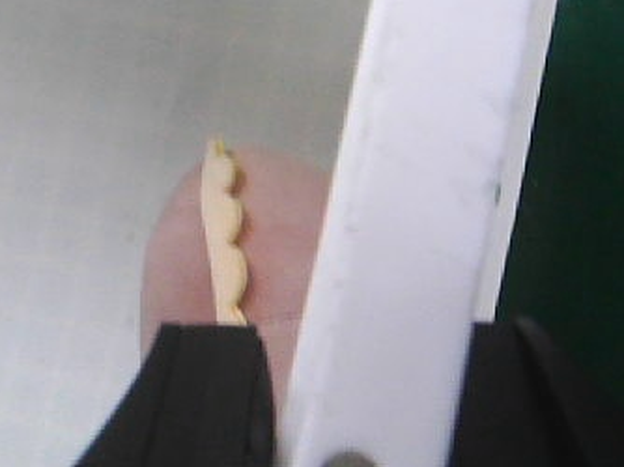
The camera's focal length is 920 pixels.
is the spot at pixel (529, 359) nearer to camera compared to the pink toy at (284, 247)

Yes

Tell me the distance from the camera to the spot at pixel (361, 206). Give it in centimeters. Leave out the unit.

9.2

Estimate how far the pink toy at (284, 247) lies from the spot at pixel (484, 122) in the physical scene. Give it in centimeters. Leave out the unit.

12.9

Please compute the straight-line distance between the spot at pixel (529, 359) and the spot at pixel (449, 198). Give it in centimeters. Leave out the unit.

2.2

